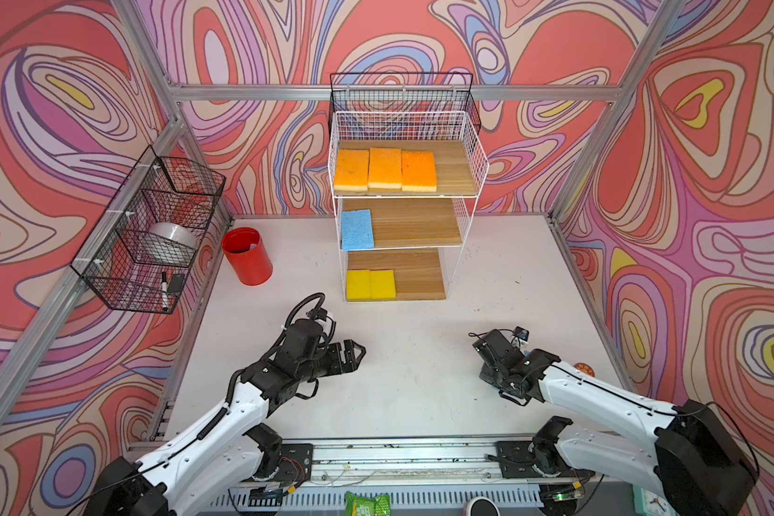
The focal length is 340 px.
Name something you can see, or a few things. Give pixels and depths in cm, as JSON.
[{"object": "red plastic cup", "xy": [253, 266], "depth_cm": 103.2}]
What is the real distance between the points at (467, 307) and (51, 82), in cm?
103.0
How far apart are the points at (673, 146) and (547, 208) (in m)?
0.507
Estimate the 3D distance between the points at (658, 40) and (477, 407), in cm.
98.1
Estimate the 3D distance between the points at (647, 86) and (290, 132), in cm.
96.2
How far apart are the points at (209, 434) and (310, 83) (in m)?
0.842
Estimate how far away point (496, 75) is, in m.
0.927
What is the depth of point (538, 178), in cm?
118.8
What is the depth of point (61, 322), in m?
0.573
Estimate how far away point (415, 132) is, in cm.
105.1
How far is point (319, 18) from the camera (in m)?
0.823
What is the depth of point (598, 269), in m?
1.052
